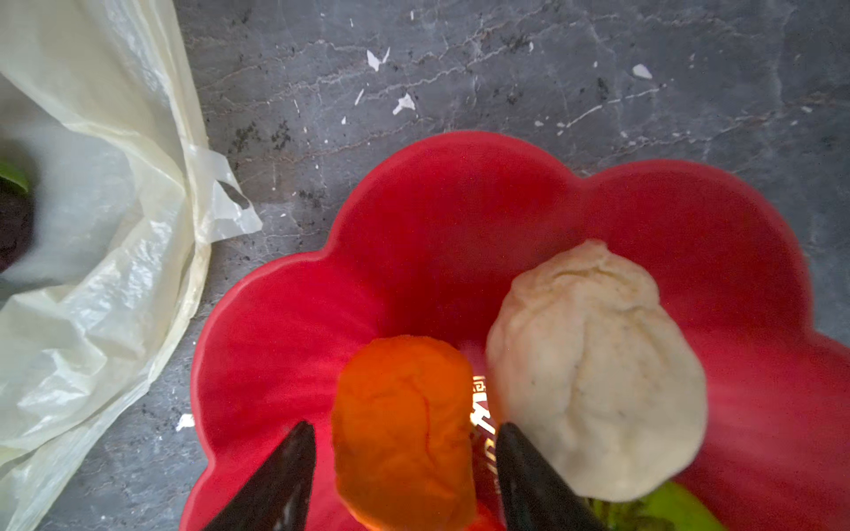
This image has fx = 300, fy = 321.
The distance from the fingertips to the thin pale-yellow plastic bag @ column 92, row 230 is 193 mm.
Centering the claw on the glossy orange plastic fruit means moving it 0 mm right and 7 mm up.
The in-plane displacement between the gripper axis and the red flower-shaped plastic dish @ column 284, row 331 amounts to 48 mm left and 11 mm up.
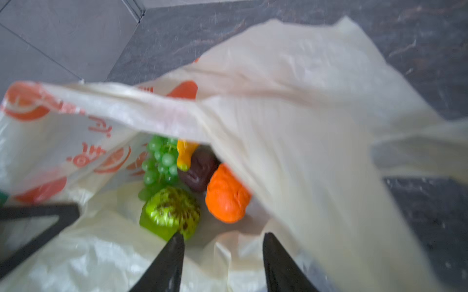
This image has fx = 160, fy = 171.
The distance from the fingertips to the orange @ column 225, row 197 is 85 mm.
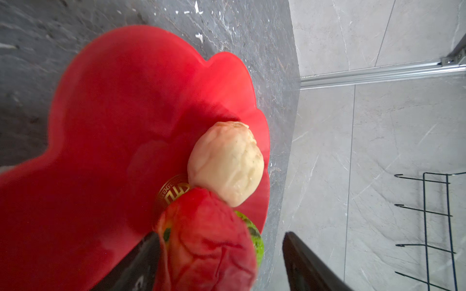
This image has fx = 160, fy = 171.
The distance from the fingertips to the red dish @ column 113, row 101 is 87 mm.
